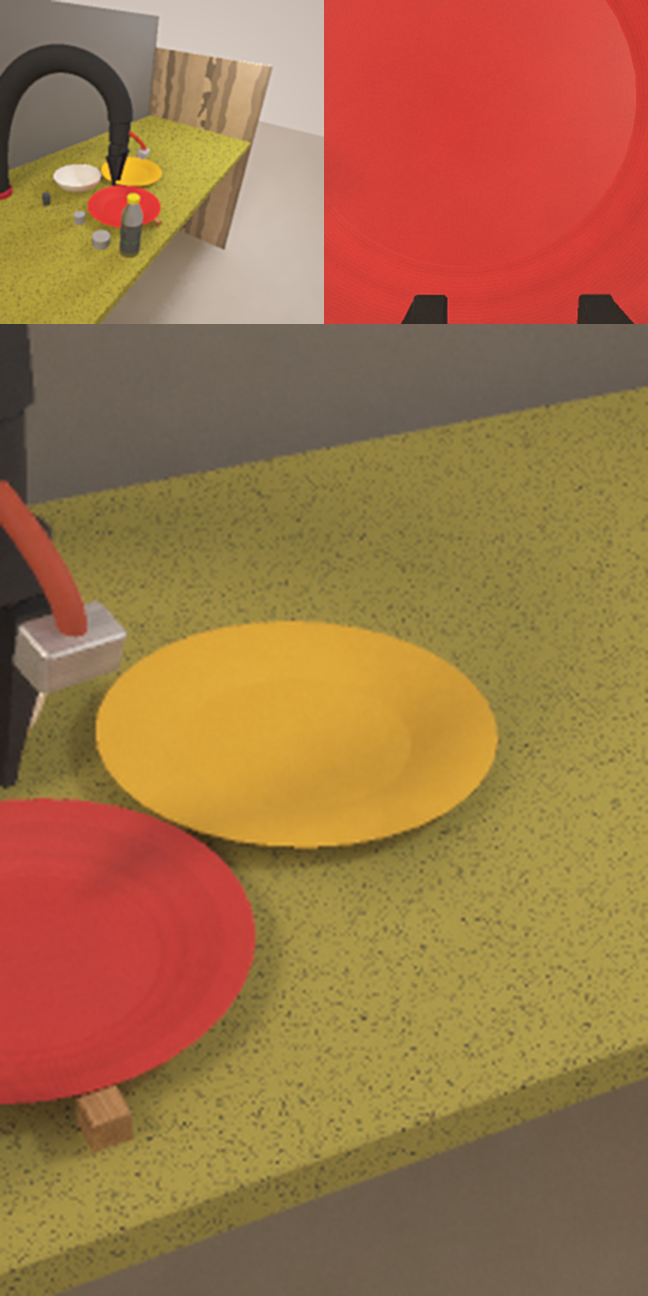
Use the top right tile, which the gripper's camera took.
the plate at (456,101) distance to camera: 7.6 inches
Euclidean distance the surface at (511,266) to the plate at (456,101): 3.0 inches
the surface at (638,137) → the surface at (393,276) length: 4.7 inches
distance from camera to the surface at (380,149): 7.8 inches
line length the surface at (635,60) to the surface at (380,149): 4.3 inches
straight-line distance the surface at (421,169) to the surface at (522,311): 3.0 inches
